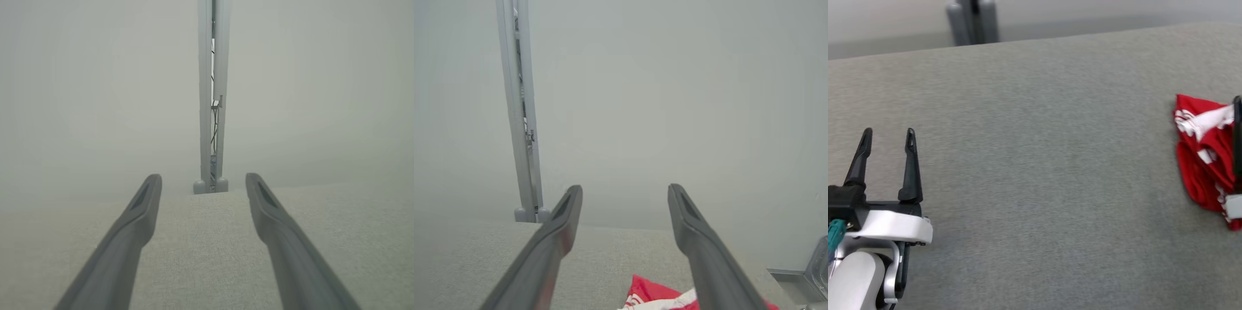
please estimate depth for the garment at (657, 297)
23.3 cm
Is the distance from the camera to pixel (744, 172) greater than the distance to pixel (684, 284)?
Yes
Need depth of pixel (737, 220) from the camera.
70.5 cm
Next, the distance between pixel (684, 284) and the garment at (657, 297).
7.2 cm
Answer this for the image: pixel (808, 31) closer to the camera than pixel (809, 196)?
Yes
